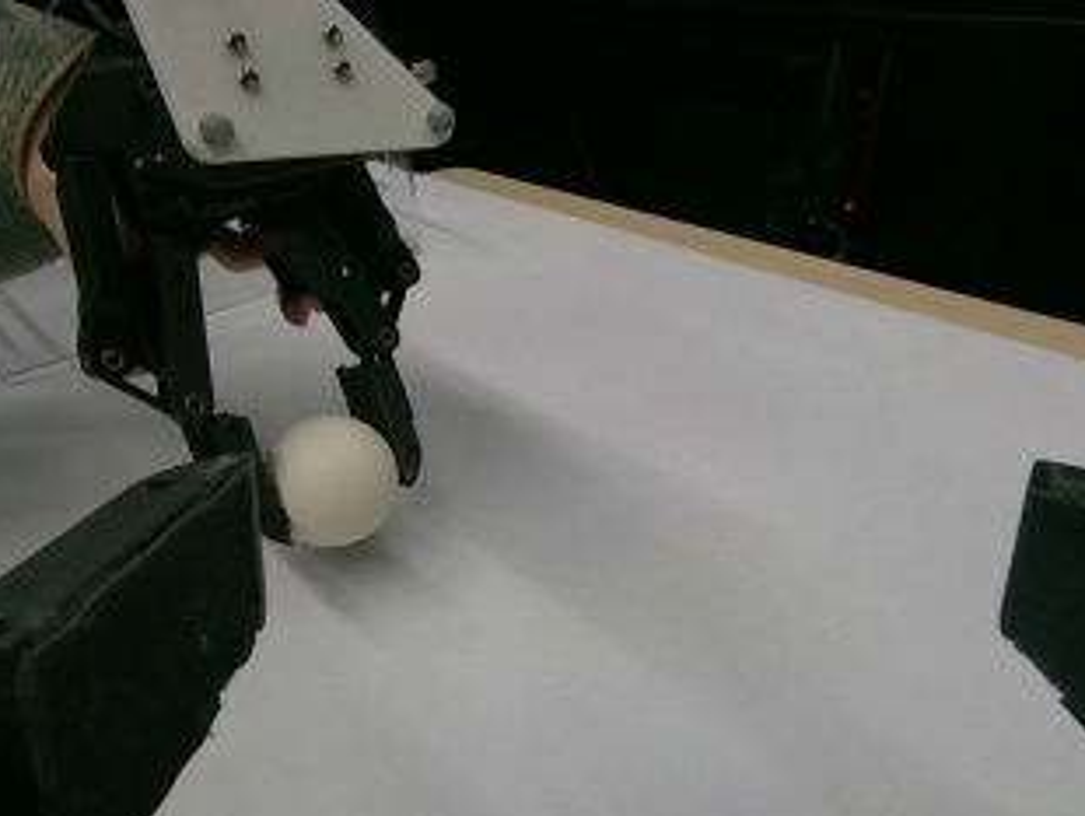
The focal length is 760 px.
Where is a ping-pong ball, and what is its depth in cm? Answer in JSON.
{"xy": [330, 464], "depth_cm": 21.6}
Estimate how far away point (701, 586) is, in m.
0.24
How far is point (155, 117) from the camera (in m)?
0.18
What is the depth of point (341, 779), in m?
0.19
